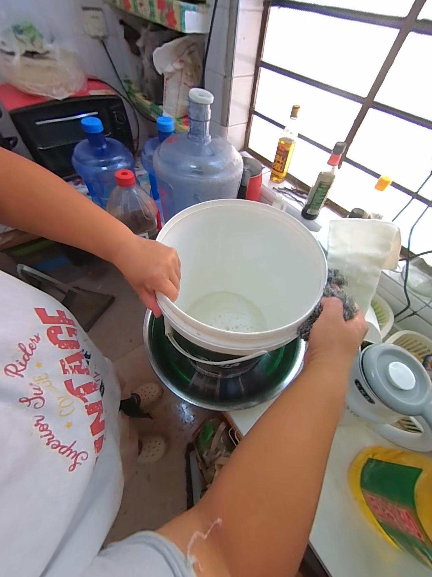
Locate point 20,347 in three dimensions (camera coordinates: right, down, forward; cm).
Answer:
(-18.6, 5.6, 19.7)

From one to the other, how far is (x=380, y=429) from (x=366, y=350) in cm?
19.8

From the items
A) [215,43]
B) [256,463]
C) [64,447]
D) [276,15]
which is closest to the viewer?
[64,447]

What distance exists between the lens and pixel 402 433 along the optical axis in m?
0.436

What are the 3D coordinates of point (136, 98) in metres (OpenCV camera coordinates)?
(-0.480, -1.148, 1.258)

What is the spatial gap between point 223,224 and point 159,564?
506mm

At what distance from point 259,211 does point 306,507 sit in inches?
17.83

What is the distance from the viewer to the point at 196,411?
1.218 meters

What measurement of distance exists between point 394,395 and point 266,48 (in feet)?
3.793

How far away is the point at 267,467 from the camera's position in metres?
0.207

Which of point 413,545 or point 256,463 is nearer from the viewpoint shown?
point 256,463

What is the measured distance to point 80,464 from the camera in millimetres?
190

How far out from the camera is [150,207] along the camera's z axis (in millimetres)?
661

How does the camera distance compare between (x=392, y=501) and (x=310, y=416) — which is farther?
(x=392, y=501)

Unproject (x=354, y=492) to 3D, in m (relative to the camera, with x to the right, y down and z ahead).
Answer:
(0.318, 0.470, 0.478)

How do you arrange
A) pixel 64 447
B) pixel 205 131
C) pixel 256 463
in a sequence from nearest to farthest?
pixel 64 447 → pixel 256 463 → pixel 205 131

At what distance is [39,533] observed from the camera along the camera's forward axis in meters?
0.138

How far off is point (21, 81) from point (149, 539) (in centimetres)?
146.9

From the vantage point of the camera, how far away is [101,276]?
1.610 metres

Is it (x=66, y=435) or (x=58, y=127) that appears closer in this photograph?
(x=66, y=435)

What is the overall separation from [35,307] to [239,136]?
112.7 cm

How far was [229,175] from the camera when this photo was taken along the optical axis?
1.825 ft

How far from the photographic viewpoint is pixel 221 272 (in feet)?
2.146
